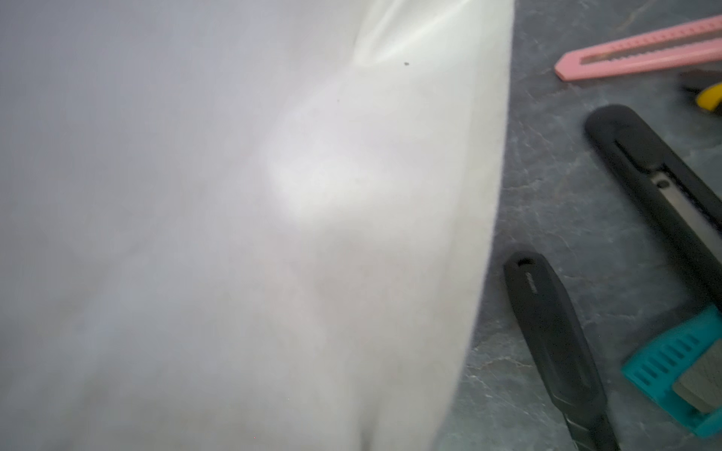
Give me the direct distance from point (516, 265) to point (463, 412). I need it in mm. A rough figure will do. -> About 103 mm.
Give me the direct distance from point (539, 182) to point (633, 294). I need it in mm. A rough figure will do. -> About 87 mm.
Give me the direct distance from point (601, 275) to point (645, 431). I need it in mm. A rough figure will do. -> About 76 mm.
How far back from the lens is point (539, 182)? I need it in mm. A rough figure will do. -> About 198 mm.
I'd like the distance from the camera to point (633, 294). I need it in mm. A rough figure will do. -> About 151 mm.
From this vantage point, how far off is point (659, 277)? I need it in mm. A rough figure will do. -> About 147 mm.
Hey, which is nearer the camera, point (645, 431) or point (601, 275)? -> Point (645, 431).
